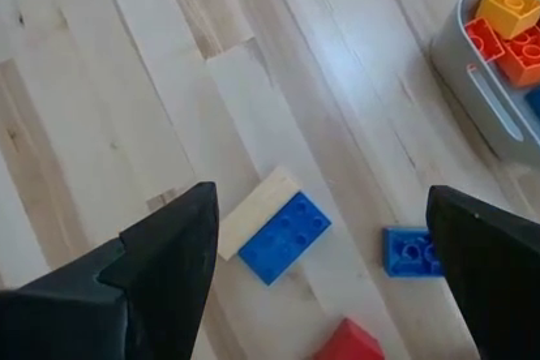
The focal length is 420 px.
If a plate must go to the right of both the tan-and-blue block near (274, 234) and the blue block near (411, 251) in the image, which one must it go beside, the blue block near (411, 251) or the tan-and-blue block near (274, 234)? the blue block
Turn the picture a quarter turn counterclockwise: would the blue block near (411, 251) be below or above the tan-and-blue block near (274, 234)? above
